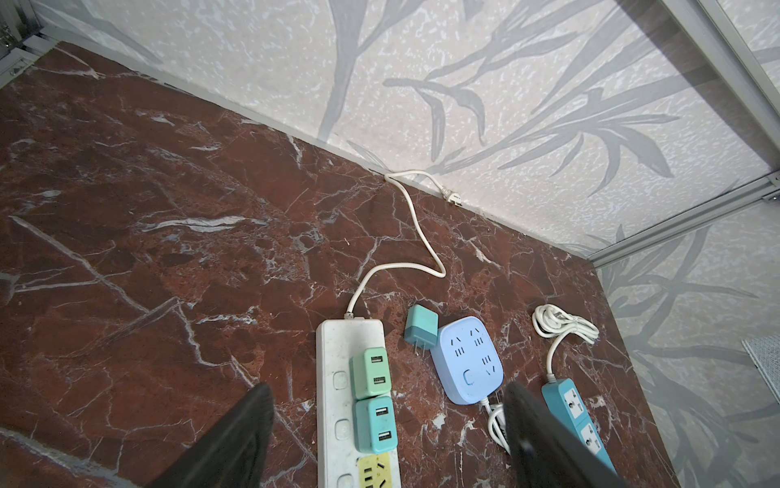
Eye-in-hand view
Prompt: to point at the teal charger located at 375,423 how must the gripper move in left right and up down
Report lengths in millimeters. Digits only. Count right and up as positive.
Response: [-10, -158]

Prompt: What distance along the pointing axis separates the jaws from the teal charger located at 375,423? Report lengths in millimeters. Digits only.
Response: 90

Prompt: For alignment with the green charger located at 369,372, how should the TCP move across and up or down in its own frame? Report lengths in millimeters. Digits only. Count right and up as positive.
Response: [-16, -134]

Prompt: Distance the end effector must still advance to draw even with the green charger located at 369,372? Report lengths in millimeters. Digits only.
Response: 122

